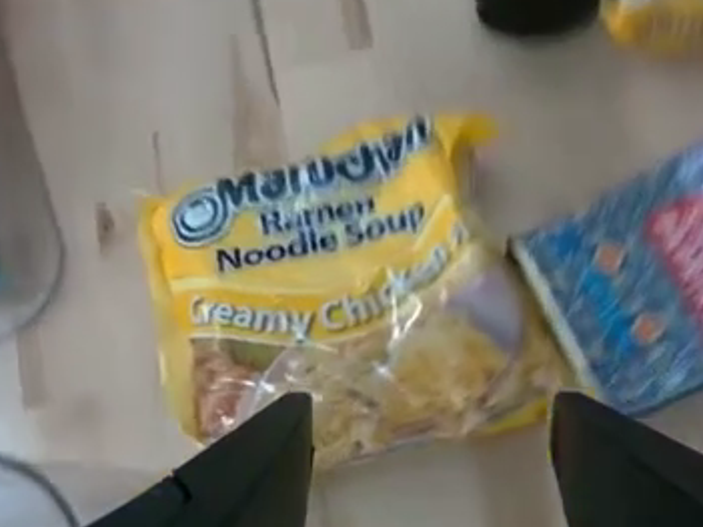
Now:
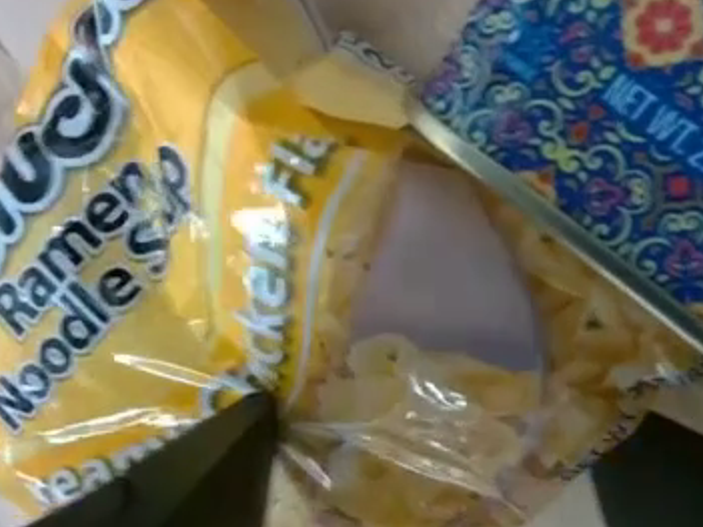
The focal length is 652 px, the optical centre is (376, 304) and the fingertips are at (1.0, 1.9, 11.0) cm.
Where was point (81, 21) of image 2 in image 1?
[388, 133]
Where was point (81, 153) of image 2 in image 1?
[348, 181]
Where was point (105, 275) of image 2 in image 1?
[328, 235]
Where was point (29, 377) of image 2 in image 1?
[252, 254]
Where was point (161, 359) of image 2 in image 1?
[318, 282]
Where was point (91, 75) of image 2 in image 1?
[371, 154]
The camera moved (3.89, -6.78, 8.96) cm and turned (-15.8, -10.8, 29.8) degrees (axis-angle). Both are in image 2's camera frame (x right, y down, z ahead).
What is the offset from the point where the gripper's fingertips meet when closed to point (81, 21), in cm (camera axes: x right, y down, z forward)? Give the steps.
Same point in image 1: (388, 133)
Lens distortion: small
Without the rotation = (388, 133) rotated by (15.8, 10.8, -29.8) degrees = (368, -88)
Shift in x = 368 - 81 = 287 px
Pixels from centre = 368 - 376 = -8 px
Depth = (focal length * move right - pixels from centre * move ahead) / shift = (652 * 3.89 - (-8) * 8.96) / 287 = (2536.28 - (-71.68)) / 287 = 2607.96 / 287 = 9.1 cm
Right of the camera = (x - centre x) * depth / focal length = (81 - 376) * 9.1 / 652 = -4.1 cm
Down from the camera = (y - centre y) * depth / focal length = (21 - 304) * 9.1 / 652 = -3.9 cm
From the fingertips = (right, down, depth) - fingertips = (-4.1, -3.9, 9.1) - (1.0, 1.9, 11.0) = (-5.1, -5.8, -1.9) cm
Is that point where the fingertips would close? no
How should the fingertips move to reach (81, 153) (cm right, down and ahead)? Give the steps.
Same point in image 1: (348, 181)
Lens distortion: small
Without the rotation = (348, 181) rotated by (15.8, 10.8, -29.8) degrees = (357, -11)
Shift in x = 357 - 81 = 276 px
Pixels from centre = 357 - 376 = -19 px
Depth = (focal length * move right - pixels from centre * move ahead) / shift = (652 * 3.89 - (-19) * 8.96) / 276 = (2536.28 - (-170.24)) / 276 = 2706.52 / 276 = 9.8 cm
Right of the camera = (x - centre x) * depth / focal length = (81 - 376) * 9.8 / 652 = -4.4 cm
Down from the camera = (y - centre y) * depth / focal length = (153 - 304) * 9.8 / 652 = -2.3 cm
From the fingertips = (right, down, depth) - fingertips = (-4.4, -2.3, 9.8) - (1.0, 1.9, 11.0) = (-5.4, -4.2, -1.2) cm
Is that point where the fingertips would close? no
